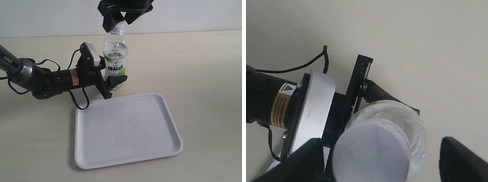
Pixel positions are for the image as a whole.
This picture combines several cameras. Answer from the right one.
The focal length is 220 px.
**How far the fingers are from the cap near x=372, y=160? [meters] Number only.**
0.016

